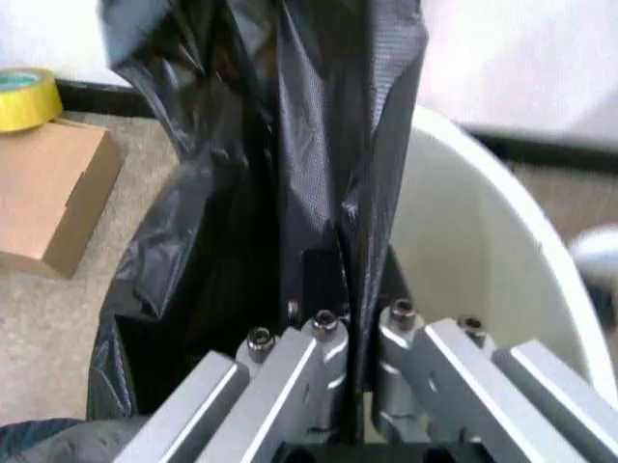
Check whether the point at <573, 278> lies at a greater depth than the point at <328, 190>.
Yes
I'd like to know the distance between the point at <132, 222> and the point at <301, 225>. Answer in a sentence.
The Euclidean distance from the point at <132, 222> to the point at <301, 225> measures 48.4 centimetres.
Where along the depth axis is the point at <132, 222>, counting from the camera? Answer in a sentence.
Measured from the camera, the point at <132, 222> is 51.7 centimetres away.
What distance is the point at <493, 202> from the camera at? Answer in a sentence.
The distance from the camera to the point at <493, 202> is 23.6 centimetres.
